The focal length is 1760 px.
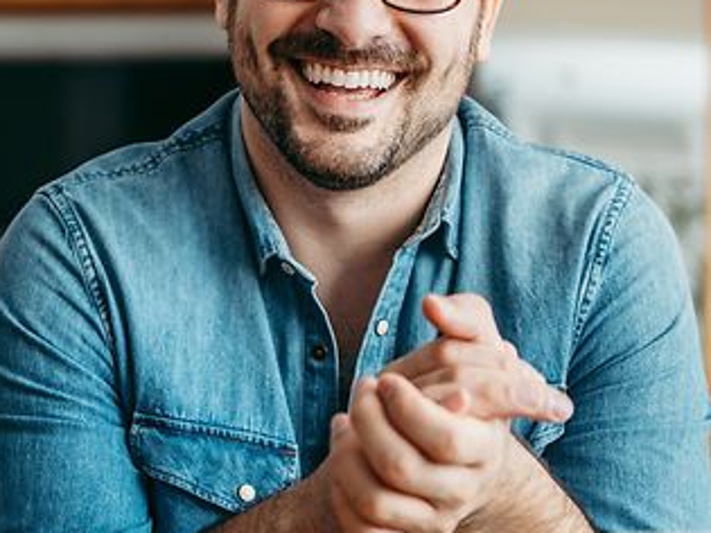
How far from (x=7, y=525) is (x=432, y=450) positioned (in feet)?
1.26

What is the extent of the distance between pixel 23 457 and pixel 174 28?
4.88 meters

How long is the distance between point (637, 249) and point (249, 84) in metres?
0.34

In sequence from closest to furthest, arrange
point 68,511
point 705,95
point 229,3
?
point 68,511, point 229,3, point 705,95

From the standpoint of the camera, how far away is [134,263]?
1350 millimetres

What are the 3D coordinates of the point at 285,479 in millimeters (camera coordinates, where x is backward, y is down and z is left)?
(-1340, 162, 53)

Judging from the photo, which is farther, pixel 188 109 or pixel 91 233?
pixel 188 109

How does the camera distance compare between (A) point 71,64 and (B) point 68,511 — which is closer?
(B) point 68,511

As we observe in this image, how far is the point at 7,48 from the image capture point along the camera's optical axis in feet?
20.0

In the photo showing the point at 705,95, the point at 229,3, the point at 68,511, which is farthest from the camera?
the point at 705,95

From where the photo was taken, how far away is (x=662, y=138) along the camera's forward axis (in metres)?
5.43

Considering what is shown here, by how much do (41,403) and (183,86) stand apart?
467 centimetres

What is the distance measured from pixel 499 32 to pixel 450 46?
4281 mm

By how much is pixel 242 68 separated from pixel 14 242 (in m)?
0.23

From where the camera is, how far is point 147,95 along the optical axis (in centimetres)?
590

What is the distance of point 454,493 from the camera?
1.02 metres

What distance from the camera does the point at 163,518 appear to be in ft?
4.37

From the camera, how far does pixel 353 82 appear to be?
137 centimetres

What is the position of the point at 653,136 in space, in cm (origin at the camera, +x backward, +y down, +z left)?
(-543, -39, -90)

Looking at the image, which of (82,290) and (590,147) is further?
(590,147)

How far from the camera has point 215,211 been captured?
142 centimetres

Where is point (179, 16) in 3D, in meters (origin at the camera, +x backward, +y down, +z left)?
(-6.01, -0.86, 0.60)

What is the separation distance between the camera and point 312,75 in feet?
4.50
